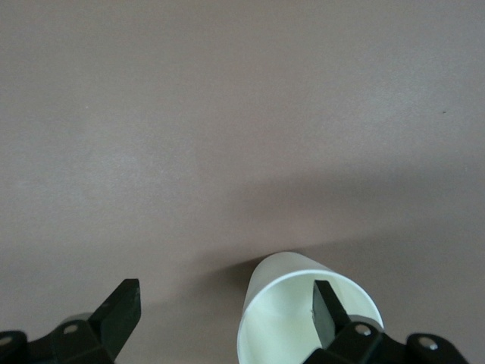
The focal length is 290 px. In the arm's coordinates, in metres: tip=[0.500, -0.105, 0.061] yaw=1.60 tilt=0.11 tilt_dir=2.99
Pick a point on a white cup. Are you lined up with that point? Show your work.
White cup: pixel (292, 335)
Spot straight below the gripper: (230, 265)
Offset right in the picture ≈ 0.046 m
Offset up in the picture ≈ -0.048 m
Picture right, in the arm's axes = (cos(yaw), sin(yaw)) = (cos(1.60), sin(1.60)) = (-0.029, 1.000)
Picture up, in the arm's axes = (-sin(yaw), cos(yaw)) = (-1.000, -0.029)
Move = offset right × picture right + offset up × picture up = 0.046 × (-0.029, 1.000) + (-0.048) × (-1.000, -0.029) = (0.047, 0.047) m
Target = tip + move = (0.500, -0.105) + (0.047, 0.047) = (0.547, -0.058) m
Distance to move = √(0.047² + 0.047²) = 0.066 m
Lined up (within 0.02 m)? 0.066 ≥ 0.02, so no
